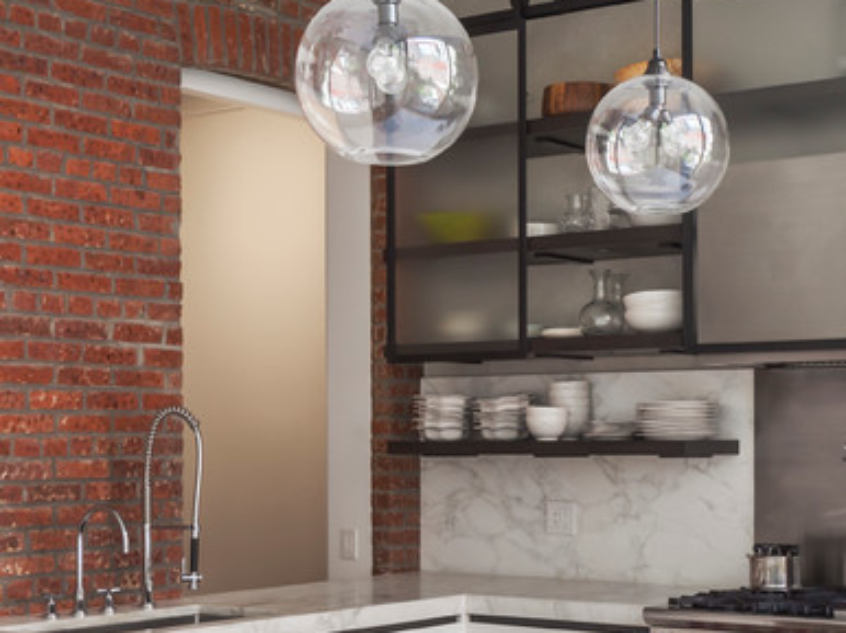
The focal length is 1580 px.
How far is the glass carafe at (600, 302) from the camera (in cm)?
524.2
